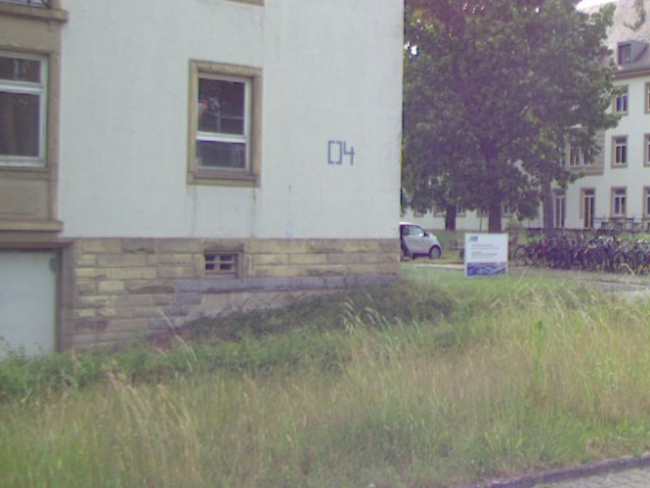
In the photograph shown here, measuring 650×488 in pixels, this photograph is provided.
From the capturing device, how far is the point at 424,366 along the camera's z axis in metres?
7.02

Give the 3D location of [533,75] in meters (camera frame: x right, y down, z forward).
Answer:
(6.90, -5.33, 31.34)

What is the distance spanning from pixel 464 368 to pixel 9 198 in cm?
1154

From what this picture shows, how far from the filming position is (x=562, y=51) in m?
32.0

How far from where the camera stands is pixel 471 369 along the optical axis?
7906 millimetres

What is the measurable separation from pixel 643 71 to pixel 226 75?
171ft

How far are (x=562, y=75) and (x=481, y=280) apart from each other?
49.4 feet

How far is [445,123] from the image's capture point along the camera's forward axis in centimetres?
3156

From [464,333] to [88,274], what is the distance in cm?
961

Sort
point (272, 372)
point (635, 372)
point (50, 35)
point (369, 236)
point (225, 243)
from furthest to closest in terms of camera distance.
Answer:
point (369, 236)
point (225, 243)
point (50, 35)
point (272, 372)
point (635, 372)

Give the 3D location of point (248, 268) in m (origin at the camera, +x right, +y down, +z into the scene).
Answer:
(-1.44, 0.44, 19.13)

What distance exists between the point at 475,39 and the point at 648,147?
36.8m

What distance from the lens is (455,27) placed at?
34660mm

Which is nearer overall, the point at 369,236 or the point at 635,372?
the point at 635,372

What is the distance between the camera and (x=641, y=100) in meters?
64.6

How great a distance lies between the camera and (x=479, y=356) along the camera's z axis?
8723 mm

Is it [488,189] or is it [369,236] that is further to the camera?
[488,189]

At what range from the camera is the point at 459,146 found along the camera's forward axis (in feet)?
113

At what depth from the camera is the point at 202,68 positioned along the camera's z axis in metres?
18.7

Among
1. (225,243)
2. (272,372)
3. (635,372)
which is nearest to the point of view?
(635,372)

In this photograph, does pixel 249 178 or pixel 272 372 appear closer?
pixel 272 372

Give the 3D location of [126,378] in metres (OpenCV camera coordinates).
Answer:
(-1.52, 1.01, 7.79)

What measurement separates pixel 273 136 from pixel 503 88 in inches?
577
